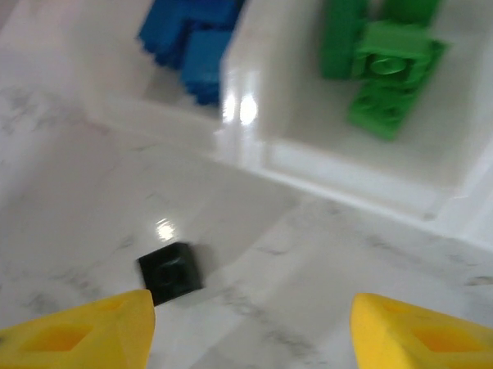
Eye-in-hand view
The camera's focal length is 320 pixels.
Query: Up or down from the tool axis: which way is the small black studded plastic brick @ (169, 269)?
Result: down
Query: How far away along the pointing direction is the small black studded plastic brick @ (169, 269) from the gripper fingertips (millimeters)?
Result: 87 millimeters
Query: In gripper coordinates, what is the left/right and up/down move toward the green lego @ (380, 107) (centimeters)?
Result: 7.4 centimeters right / 3.4 centimeters up
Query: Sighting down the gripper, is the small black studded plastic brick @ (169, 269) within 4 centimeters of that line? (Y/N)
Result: N
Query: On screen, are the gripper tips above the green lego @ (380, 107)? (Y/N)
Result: N
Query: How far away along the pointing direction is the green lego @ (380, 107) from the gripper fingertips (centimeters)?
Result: 12.1 centimeters
